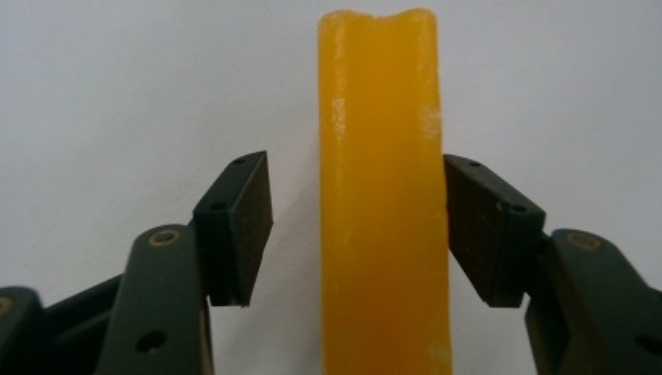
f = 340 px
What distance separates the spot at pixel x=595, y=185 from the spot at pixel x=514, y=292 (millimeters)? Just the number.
103
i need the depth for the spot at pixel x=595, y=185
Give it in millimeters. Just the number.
147
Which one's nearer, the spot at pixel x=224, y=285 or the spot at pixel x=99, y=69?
spot at pixel x=224, y=285
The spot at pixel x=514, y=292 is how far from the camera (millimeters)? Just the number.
79
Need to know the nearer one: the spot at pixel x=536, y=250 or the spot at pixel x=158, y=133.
spot at pixel x=536, y=250
